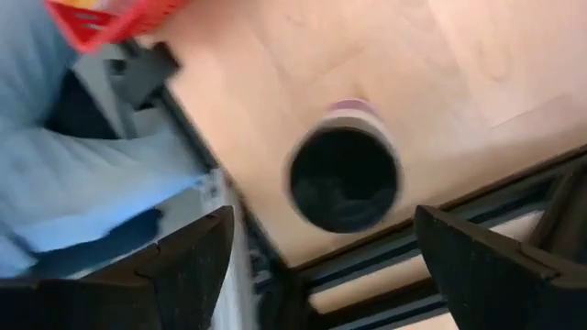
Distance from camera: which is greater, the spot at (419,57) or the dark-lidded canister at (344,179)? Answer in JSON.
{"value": "spot at (419,57)"}
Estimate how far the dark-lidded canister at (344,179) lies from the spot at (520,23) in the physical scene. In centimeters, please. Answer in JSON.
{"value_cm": 15.7}
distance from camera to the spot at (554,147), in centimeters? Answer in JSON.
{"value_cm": 19.4}
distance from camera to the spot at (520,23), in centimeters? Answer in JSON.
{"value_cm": 17.7}
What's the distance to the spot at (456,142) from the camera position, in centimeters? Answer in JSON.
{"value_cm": 20.5}
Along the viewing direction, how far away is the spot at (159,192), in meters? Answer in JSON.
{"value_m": 0.620}
